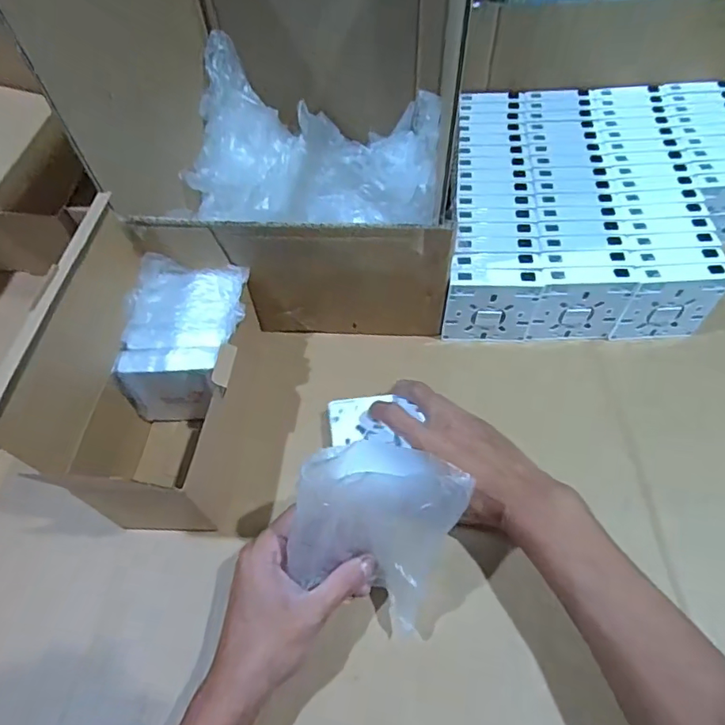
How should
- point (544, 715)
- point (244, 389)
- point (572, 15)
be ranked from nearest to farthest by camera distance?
point (544, 715)
point (244, 389)
point (572, 15)

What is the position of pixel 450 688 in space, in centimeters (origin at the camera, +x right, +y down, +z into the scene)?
(6.3, 23.3, 36.4)

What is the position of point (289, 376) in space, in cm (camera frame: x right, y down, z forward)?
(-7.5, 1.4, 52.1)

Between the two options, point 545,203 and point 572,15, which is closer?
point 545,203

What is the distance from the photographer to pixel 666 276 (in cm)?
46.6

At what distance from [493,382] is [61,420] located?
385mm

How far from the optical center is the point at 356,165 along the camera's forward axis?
1.984 ft

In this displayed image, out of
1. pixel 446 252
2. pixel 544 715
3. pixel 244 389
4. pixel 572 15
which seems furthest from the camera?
pixel 572 15

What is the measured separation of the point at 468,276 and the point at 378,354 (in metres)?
0.124

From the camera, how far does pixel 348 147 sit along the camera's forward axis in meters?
0.628

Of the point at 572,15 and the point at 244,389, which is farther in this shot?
the point at 572,15

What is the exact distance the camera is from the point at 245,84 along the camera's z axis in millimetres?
608

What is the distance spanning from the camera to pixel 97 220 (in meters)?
0.387

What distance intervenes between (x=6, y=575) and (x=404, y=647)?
32.7cm

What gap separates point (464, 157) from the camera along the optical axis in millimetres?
575

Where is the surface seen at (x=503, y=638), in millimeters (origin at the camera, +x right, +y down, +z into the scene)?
(105, 204, 377)

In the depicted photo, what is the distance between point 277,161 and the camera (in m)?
0.594

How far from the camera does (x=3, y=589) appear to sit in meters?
0.412

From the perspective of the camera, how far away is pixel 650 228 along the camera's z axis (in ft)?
1.644

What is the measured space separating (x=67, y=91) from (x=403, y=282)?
364 mm

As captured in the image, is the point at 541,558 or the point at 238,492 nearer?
the point at 541,558

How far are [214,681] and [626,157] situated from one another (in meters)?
0.624

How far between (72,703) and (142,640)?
58mm
